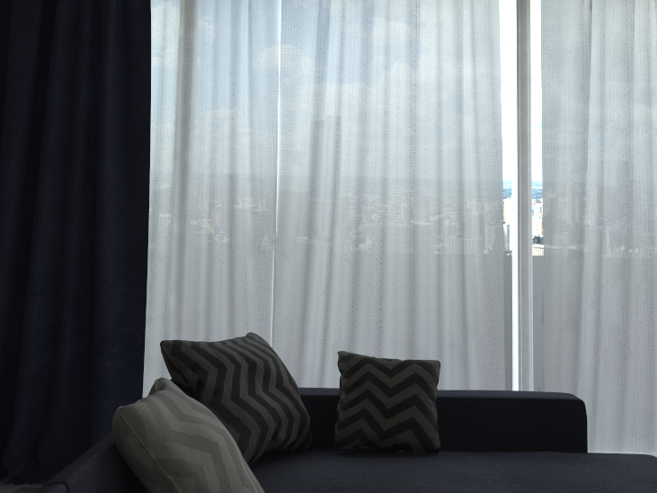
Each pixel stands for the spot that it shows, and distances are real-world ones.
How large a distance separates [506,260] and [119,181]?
1.93 metres

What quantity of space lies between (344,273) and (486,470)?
4.54 ft

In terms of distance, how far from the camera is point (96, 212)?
12.4 ft

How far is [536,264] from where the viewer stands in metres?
4.02

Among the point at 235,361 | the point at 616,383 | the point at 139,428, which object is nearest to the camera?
the point at 139,428

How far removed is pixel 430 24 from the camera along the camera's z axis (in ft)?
12.9

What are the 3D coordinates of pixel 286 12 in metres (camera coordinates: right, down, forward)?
(-0.21, -1.17, 3.88)

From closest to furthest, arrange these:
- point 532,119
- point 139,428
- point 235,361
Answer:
1. point 139,428
2. point 235,361
3. point 532,119

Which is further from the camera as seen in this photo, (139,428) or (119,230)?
(119,230)

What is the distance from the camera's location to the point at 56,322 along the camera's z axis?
3790mm

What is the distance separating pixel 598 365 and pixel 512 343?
1.35ft

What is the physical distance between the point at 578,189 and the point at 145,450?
264 cm

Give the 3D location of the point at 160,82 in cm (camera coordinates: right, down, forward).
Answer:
(-82, -80, 386)

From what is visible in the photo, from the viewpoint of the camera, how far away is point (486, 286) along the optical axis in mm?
3850

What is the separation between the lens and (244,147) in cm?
389

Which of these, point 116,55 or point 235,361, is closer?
point 235,361

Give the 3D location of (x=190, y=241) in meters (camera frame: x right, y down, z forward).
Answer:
(-0.66, -0.03, 3.85)

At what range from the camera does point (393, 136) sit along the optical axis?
3.90m

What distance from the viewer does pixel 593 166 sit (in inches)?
151

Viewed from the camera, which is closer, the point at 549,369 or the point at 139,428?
the point at 139,428

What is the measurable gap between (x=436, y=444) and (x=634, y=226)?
1.61 m

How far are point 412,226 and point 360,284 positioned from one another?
1.23 feet

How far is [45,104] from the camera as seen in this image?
3776 mm
